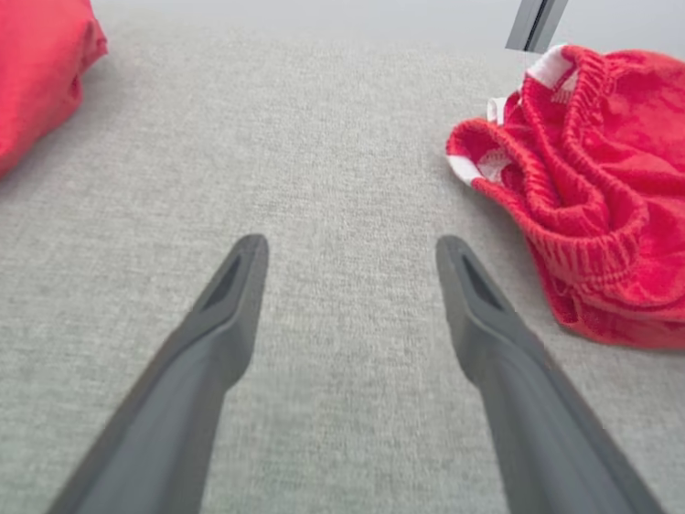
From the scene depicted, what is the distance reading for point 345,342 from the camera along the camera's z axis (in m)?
0.156

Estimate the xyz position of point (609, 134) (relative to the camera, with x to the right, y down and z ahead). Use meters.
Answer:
(0.118, -0.054, 0.188)

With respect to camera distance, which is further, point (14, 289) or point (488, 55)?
point (488, 55)

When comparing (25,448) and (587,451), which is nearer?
(587,451)

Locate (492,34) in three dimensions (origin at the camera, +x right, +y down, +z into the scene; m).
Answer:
(0.222, -0.330, 0.629)

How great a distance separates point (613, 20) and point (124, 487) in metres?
0.778

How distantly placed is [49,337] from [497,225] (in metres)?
0.174

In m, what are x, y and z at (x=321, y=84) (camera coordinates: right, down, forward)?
(-0.013, -0.104, 0.265)

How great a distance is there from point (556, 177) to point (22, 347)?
0.195m

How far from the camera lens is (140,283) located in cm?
16.5

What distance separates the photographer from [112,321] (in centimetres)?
15.6

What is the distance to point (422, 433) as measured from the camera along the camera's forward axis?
0.461 ft

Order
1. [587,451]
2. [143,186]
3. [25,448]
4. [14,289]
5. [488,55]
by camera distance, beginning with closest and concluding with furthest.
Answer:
1. [587,451]
2. [25,448]
3. [14,289]
4. [143,186]
5. [488,55]

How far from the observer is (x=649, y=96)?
0.194 m

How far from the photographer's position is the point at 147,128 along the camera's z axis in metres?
0.221

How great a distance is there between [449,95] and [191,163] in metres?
0.158

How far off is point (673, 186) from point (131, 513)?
0.669ft

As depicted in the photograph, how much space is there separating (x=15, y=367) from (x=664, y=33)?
820 mm

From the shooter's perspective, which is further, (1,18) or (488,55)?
(488,55)

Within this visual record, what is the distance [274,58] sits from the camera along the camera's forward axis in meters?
0.280

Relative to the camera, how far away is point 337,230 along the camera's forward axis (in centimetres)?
18.6

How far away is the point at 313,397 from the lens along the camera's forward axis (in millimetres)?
145

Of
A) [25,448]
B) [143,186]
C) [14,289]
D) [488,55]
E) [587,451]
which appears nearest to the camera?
[587,451]
